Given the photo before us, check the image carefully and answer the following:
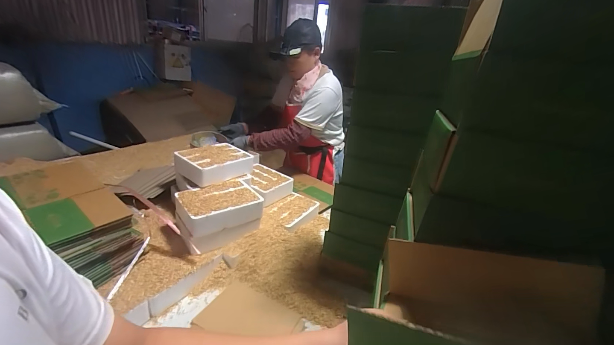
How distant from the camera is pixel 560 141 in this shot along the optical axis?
339 millimetres

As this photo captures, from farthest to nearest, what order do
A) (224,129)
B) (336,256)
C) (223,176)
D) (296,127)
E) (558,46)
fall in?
(224,129), (296,127), (223,176), (336,256), (558,46)

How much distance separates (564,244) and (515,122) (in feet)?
0.556

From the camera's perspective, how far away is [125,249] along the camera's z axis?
80.9cm

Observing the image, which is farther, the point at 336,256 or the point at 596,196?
the point at 336,256

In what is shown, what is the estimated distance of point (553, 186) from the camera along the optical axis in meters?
0.355

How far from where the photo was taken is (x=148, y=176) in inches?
51.60

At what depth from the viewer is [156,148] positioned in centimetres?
164.2

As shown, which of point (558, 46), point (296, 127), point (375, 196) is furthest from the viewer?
point (296, 127)

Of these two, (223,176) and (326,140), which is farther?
(326,140)

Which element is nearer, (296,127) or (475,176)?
(475,176)

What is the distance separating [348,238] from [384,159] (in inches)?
10.62

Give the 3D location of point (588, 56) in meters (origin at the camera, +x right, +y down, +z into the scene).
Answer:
(0.312, -0.129, 0.320)

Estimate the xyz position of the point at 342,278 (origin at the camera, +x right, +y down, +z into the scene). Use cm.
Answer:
(11.4, 34.2, 93.1)

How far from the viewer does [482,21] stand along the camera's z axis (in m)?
0.458

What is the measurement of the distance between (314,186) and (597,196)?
1.270m

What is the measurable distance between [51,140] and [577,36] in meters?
1.981

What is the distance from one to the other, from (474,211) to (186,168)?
0.945m

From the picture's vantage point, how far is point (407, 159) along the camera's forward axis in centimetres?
74.0

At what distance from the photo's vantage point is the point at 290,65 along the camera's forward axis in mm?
1447

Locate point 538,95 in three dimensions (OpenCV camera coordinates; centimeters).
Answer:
(27.2, -9.1, 34.0)

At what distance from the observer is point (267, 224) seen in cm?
110.2

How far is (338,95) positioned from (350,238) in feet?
2.736
